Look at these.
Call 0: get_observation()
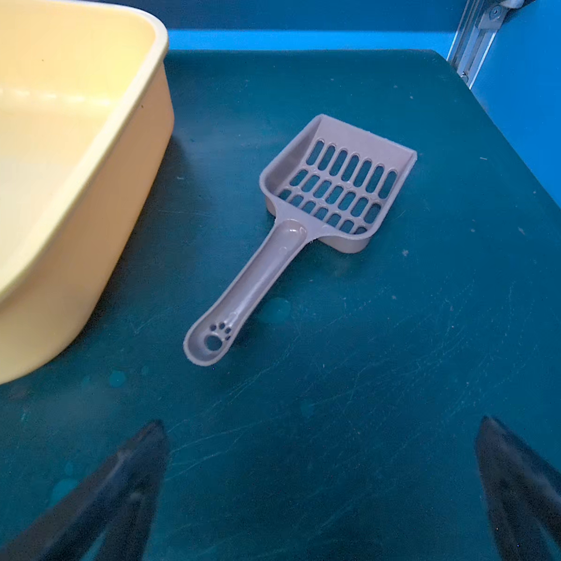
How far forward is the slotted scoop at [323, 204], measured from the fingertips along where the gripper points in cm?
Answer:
16.7 cm
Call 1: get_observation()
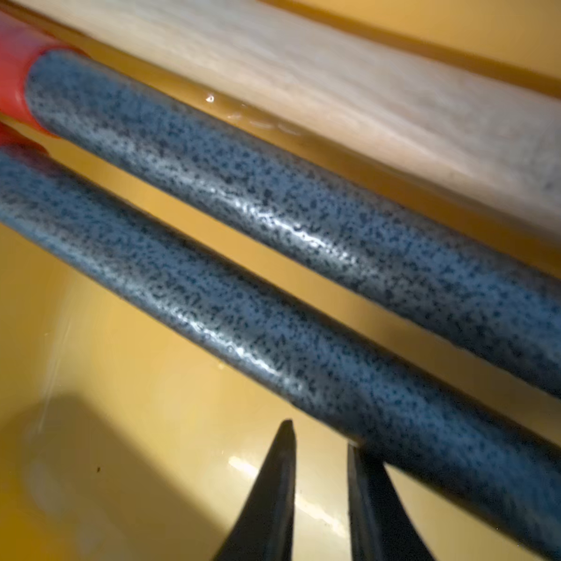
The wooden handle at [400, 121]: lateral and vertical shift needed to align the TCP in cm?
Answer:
Right by 1.9 cm, up by 8.4 cm
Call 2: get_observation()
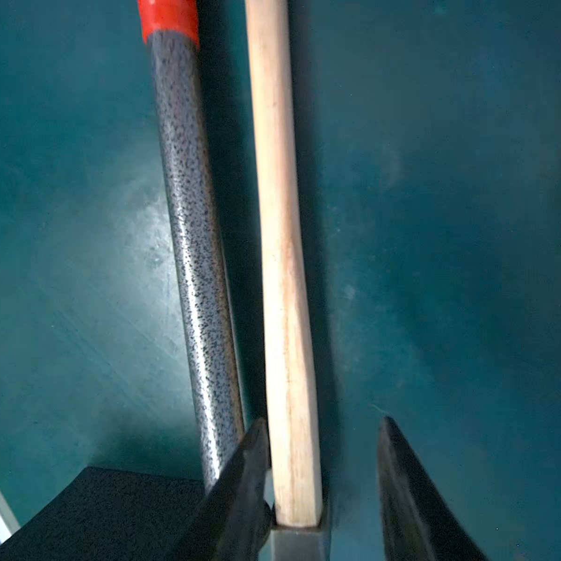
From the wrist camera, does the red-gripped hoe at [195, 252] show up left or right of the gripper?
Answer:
Left
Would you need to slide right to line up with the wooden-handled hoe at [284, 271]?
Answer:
No
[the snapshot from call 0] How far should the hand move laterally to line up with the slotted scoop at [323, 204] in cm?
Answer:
Right by 0.6 cm
